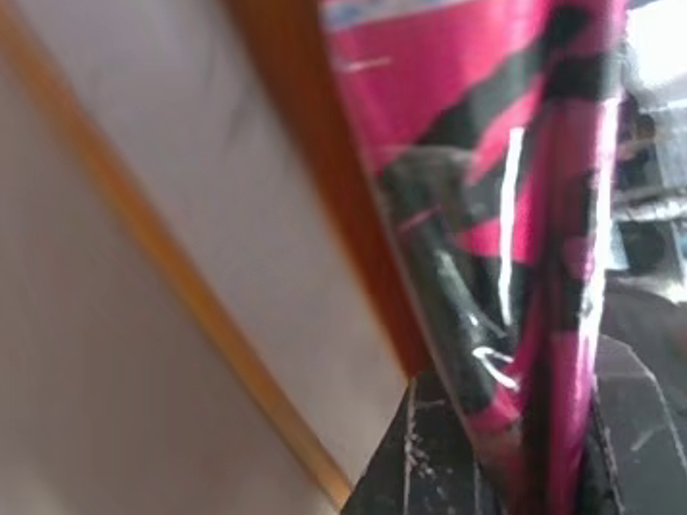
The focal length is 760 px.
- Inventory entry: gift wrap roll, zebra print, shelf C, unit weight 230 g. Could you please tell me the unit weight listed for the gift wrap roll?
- The listed unit weight is 230 g.
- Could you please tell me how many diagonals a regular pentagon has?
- A regular pentagon has five diagonals.
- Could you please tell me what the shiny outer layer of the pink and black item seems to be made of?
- It seems to be made of glossy plastic.
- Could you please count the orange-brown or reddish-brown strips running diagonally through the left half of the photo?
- There are two such strips.
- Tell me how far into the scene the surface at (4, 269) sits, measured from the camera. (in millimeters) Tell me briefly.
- I'd estimate 86 mm.
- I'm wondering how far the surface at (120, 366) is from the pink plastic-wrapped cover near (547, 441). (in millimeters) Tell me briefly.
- Looks like 54 mm.
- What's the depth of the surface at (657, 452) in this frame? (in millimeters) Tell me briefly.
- The camera is 63 mm from the surface at (657, 452).
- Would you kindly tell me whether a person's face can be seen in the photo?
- No, it can't.
